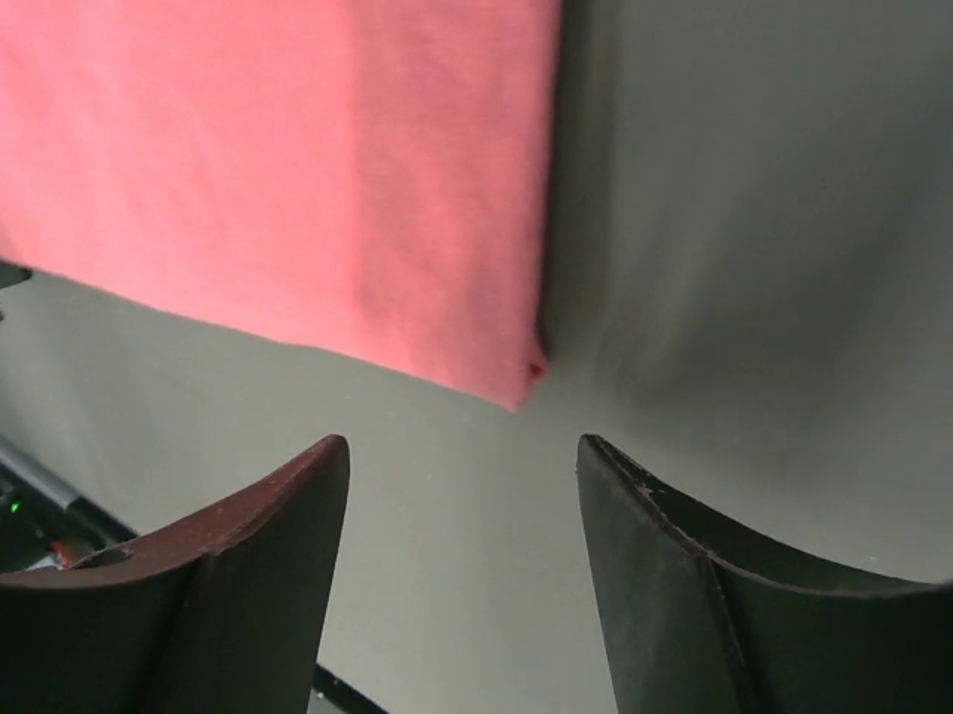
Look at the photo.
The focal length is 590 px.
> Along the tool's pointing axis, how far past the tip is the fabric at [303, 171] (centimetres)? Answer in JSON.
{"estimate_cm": 5.0}
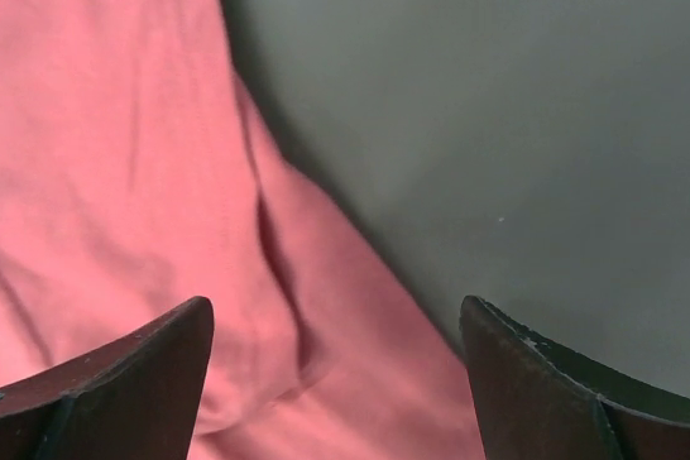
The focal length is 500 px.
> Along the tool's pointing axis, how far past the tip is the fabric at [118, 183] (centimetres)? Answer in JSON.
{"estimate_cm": 6.2}
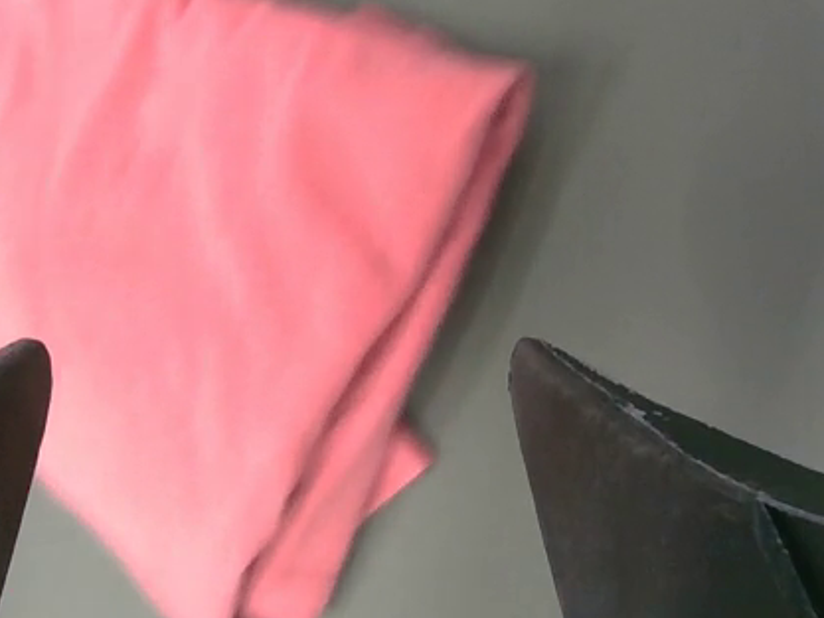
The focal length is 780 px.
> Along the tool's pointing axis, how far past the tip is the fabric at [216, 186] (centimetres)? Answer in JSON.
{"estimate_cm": 10.4}
